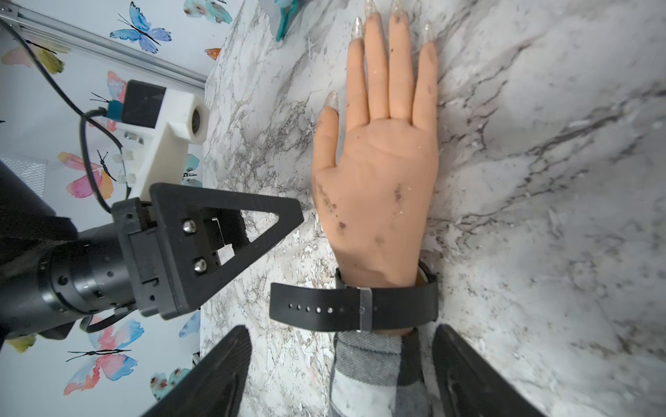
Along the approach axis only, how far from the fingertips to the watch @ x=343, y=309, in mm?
about 22 mm
